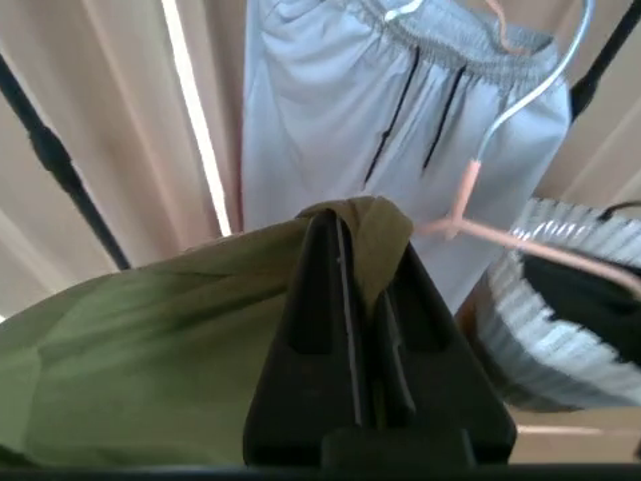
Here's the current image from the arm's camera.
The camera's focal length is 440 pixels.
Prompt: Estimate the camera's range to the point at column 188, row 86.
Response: 70.7 centimeters

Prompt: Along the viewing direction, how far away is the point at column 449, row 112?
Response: 51.3 centimeters

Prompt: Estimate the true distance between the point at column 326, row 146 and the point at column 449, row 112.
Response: 22.6 centimeters

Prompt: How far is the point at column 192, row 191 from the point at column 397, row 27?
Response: 57.9 centimeters

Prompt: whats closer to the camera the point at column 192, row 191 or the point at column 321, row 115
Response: The point at column 321, row 115

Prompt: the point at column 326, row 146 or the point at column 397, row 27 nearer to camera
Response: The point at column 397, row 27

